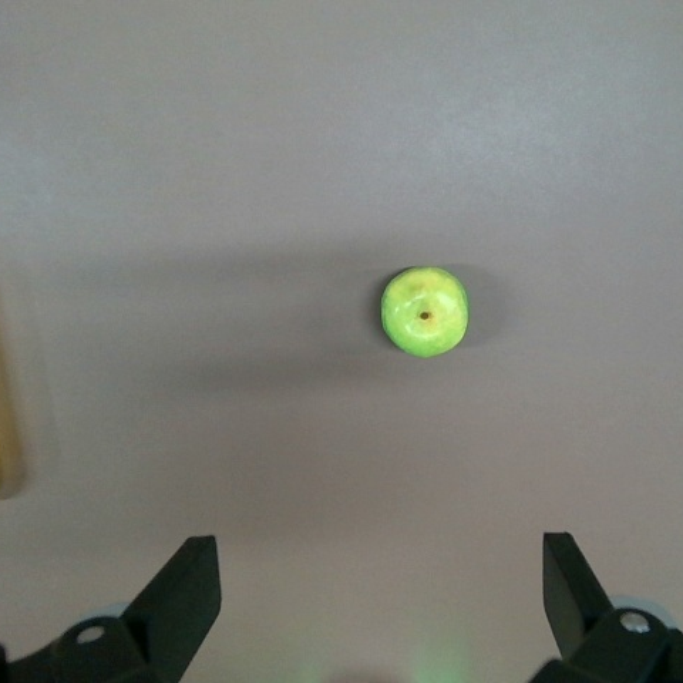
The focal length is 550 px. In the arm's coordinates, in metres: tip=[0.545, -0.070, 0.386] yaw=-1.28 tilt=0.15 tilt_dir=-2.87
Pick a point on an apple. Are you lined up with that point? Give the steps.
Apple: at (424, 299)
Going straight down, the gripper lands at: (401, 315)
Gap right in the image: about 0.020 m
Gap up in the image: about 0.014 m
Image right, in the arm's axes = (cos(yaw), sin(yaw)) = (cos(-1.28), sin(-1.28)) = (0.287, -0.958)
Image up, in the arm's axes = (-sin(yaw), cos(yaw)) = (0.958, 0.287)
Move = gap right * image right + gap up * image up = 0.020 * (0.287, -0.958) + 0.014 * (0.958, 0.287) = (0.019, -0.015) m
Goal = tip + move = (0.545, -0.070) + (0.019, -0.015) = (0.564, -0.085) m
Length of the move = sqrt(0.019^2 + (-0.015)^2) = 0.024 m
Lined up (within 0.02 m)? 0.024 >= 0.02, so no
